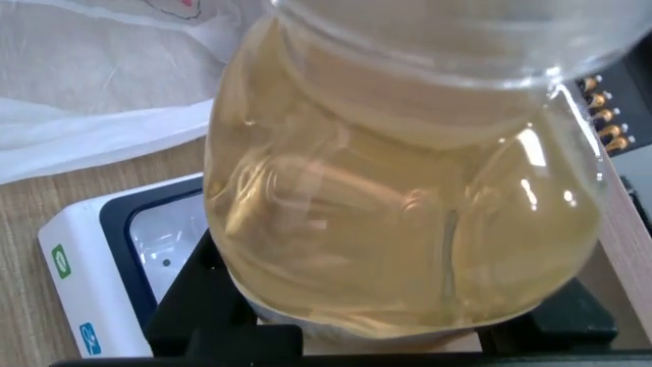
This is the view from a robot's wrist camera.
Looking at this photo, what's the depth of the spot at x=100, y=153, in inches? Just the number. 9.0
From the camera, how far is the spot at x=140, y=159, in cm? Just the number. 25.4
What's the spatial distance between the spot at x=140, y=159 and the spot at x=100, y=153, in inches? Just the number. 1.2
